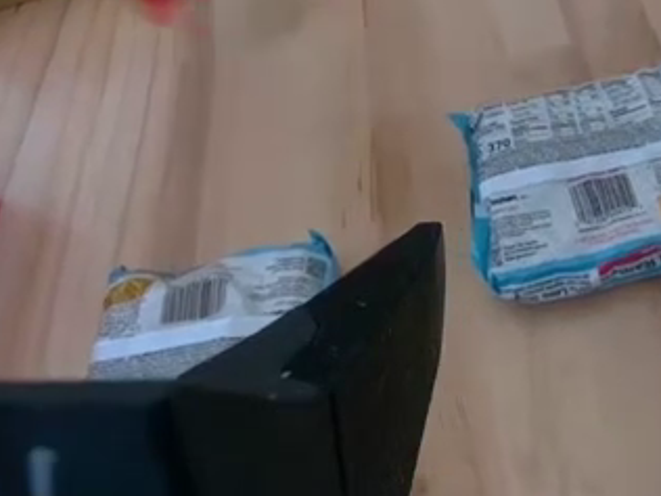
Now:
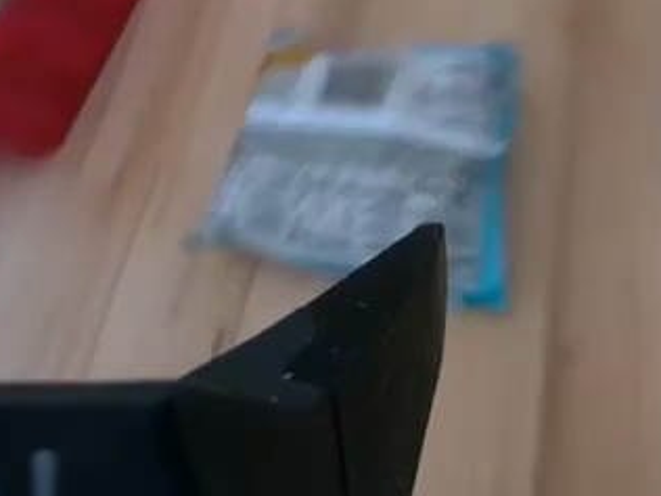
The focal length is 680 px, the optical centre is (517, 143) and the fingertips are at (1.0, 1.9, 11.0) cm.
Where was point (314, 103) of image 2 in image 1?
[157, 326]
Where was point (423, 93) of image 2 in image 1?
[255, 290]
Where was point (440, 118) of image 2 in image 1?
[273, 309]
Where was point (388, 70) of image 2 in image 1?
[221, 278]
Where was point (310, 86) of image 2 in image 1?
[152, 312]
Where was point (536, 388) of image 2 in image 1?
out of view
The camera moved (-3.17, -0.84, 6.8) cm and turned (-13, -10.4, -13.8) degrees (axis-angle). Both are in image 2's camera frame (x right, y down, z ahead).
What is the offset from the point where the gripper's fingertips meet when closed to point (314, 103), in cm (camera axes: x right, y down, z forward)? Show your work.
In image 1: (157, 326)
Lens distortion: small, but there's too little parallax to triangulate reliably
Depth ≈ 29.1 cm
Right of the camera = (x - centre x) × depth / focal length = (314 - 517) × 29.1 / 680 = -8.7 cm
Down from the camera = (y - centre y) × depth / focal length = (103 - 143) × 29.1 / 680 = -1.7 cm
Offset = (right, down, depth) - fingertips = (-8.7, -1.7, 29.1) - (1.0, 1.9, 11.0) = (-9.7, -3.6, 18.1) cm
Is that point where the fingertips would close? no
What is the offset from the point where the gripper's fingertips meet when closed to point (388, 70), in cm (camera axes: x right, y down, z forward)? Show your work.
In image 1: (221, 278)
Lens distortion: small, but there's too little parallax to triangulate reliably
Depth ≈ 29.7 cm
Right of the camera = (x - centre x) × depth / focal length = (388 - 517) × 29.7 / 680 = -5.6 cm
Down from the camera = (y - centre y) × depth / focal length = (70 - 143) × 29.7 / 680 = -3.2 cm
Offset = (right, down, depth) - fingertips = (-5.6, -3.2, 29.7) - (1.0, 1.9, 11.0) = (-6.6, -5.1, 18.7) cm
Is that point where the fingertips would close? no
